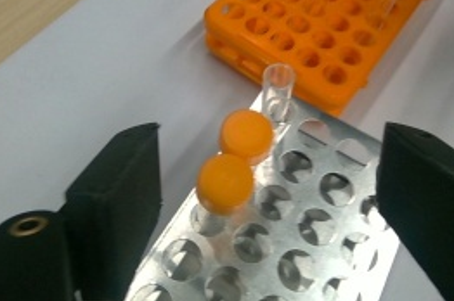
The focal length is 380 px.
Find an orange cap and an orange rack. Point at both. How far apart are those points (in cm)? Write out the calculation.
Orange cap: pixel (226, 175), depth ≈ 13.5 cm
Orange rack: pixel (264, 33), depth ≈ 28.7 cm
Gap across the image ≈ 9.1 cm
Depth gap = 28.7 − 13.5 = 15.2 cm
Total distance = √(gap across the image² + depth gap²) = √(9.1² + 15.2²) = 17.7 cm
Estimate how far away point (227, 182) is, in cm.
13.4
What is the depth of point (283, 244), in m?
0.178
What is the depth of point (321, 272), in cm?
17.4
